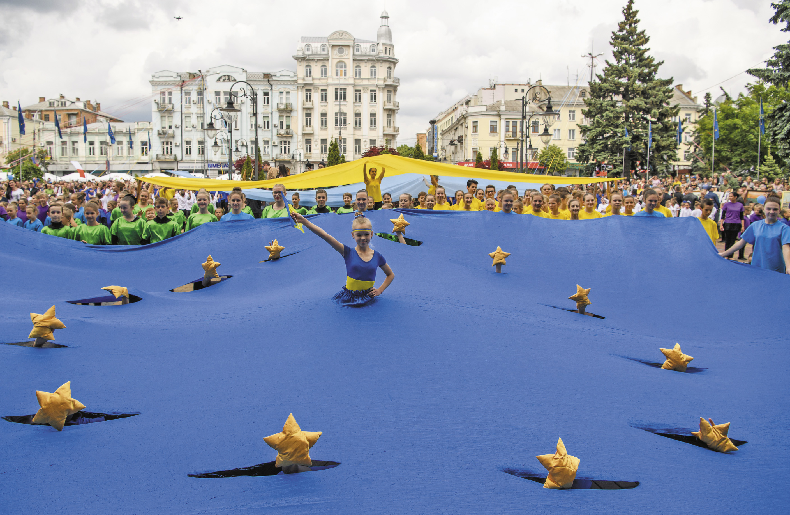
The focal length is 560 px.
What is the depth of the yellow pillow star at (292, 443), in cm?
254.7
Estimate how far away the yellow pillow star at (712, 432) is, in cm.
297.7
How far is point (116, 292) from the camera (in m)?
5.57
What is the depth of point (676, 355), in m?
4.08
